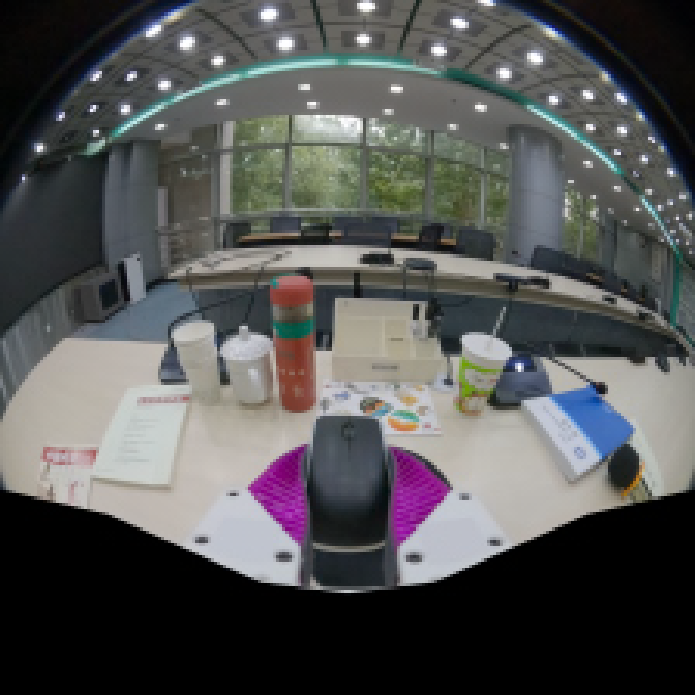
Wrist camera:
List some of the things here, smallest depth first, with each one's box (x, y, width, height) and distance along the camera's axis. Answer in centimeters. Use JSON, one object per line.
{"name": "white paper document", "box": [93, 385, 99, 102], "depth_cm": 32.5}
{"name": "red thermos bottle", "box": [270, 276, 46, 137], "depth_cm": 37.1}
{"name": "white paper cup", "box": [453, 332, 59, 84], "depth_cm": 38.3}
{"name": "white lidded mug", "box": [220, 326, 53, 80], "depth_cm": 41.1}
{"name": "colorful sticker sheet", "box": [316, 379, 125, 55], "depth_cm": 47.6}
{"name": "black desktop microphone", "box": [158, 289, 103, 96], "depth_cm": 50.6}
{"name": "beige storage box", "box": [332, 298, 112, 84], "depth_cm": 56.3}
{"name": "black desktop microphone", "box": [493, 273, 59, 19], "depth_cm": 147.0}

